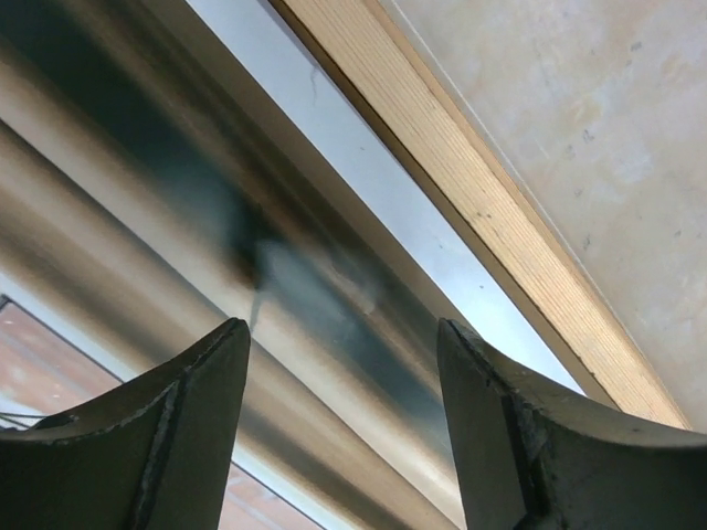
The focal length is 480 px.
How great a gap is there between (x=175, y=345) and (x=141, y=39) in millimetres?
102

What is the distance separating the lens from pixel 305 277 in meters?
0.167

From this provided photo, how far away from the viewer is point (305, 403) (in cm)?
18.9

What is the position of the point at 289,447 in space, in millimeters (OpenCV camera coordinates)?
(-27, 76, 198)

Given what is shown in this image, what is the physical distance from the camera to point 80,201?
0.149 metres

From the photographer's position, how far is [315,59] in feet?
0.454

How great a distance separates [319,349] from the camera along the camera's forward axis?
0.180 meters

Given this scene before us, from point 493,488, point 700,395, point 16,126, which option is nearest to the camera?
point 493,488

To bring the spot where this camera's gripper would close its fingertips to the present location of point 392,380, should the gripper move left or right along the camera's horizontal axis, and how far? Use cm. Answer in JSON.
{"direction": "right", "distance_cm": 1.9}

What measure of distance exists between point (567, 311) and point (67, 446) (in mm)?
169

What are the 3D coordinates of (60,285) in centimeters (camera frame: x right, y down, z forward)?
(-10.1, 0.7, 16.1)

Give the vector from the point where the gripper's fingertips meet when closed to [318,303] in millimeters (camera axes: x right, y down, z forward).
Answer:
(-9, -6, 22)

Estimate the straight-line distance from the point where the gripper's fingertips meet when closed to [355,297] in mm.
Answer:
24

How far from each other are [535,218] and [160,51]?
0.130 m

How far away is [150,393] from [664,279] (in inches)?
7.19

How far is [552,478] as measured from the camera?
0.220 feet

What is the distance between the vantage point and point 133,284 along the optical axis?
16.3 centimetres

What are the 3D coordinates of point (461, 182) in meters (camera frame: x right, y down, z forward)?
(0.035, -0.027, 0.156)

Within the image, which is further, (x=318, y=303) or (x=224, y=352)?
(x=318, y=303)

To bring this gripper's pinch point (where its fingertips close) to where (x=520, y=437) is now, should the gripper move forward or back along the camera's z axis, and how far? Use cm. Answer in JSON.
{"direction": "back", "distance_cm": 7.1}

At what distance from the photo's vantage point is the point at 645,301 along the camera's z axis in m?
0.185

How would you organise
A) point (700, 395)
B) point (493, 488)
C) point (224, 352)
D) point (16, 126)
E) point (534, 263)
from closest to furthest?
point (493, 488) → point (224, 352) → point (16, 126) → point (534, 263) → point (700, 395)

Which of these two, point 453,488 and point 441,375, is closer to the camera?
point 441,375

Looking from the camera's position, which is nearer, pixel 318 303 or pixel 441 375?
pixel 441 375

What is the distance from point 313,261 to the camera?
16.4 cm

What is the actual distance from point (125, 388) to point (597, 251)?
15.9 centimetres

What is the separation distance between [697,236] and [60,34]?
21.9cm
